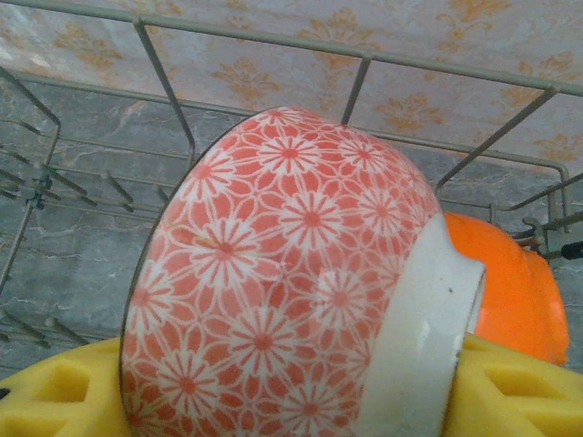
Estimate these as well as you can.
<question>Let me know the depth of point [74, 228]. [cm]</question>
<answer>30.0</answer>
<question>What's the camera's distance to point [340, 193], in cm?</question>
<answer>7.4</answer>
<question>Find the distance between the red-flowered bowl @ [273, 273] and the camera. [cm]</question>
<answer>6.6</answer>
